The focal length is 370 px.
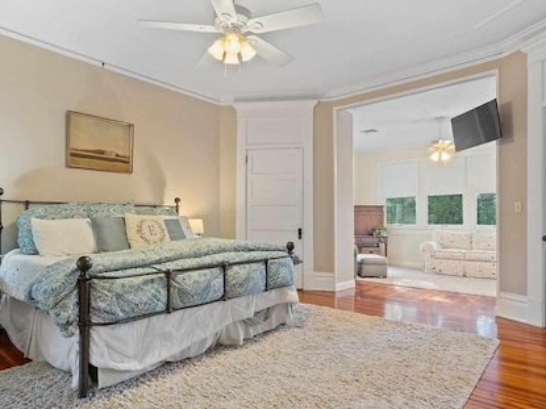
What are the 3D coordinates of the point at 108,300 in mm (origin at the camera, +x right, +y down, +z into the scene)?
(-957, 559, 2050)

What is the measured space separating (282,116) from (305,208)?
146cm

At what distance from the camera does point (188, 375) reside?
235cm

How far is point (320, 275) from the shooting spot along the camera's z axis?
5.48m

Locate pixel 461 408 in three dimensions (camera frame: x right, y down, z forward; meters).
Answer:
(1.04, 1.14, 2.02)

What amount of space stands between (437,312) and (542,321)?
958 mm

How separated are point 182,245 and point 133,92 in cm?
273

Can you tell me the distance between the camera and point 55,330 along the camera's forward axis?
2337 mm

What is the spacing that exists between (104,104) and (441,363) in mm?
4328

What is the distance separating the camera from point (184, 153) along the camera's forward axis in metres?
5.25

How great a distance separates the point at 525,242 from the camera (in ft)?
12.9

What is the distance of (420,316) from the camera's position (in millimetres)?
4043

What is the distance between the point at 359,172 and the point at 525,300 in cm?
638

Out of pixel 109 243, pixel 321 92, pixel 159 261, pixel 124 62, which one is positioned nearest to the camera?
pixel 159 261

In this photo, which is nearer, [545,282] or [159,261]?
[159,261]

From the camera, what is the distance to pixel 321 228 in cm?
552

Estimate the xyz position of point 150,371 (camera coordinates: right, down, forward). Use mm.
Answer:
(-833, 1136, 2381)

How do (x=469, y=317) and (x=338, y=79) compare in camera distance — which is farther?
(x=338, y=79)

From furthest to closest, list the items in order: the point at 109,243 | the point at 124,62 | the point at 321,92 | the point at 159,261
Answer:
the point at 321,92, the point at 124,62, the point at 109,243, the point at 159,261

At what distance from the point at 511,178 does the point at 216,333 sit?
3.54 m

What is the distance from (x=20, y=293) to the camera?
260cm

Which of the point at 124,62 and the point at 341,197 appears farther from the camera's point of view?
the point at 341,197

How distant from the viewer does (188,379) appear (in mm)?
2288
